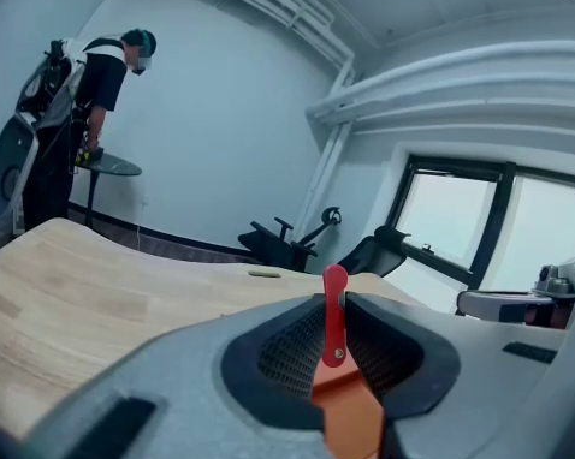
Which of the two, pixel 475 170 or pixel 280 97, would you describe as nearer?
pixel 475 170

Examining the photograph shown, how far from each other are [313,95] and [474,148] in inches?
74.49

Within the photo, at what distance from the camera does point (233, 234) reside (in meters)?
2.182

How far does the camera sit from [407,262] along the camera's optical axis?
1350 mm

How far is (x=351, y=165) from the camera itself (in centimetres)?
179.4

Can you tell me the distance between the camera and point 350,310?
97mm

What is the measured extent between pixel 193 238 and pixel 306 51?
2.624m

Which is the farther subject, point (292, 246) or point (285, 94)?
point (285, 94)

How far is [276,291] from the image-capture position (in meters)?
0.551

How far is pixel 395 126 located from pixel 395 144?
0.719ft

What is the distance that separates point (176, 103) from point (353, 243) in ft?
7.152

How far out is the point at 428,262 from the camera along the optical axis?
116.7cm

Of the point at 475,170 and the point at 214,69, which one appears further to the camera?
the point at 214,69

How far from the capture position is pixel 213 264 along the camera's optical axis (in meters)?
0.573

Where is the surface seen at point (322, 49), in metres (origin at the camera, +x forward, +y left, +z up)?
(1.445, -0.293, 2.009)

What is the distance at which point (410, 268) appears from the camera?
1.313 meters

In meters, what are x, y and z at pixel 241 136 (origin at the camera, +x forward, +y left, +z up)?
(1.821, 0.530, 0.979)
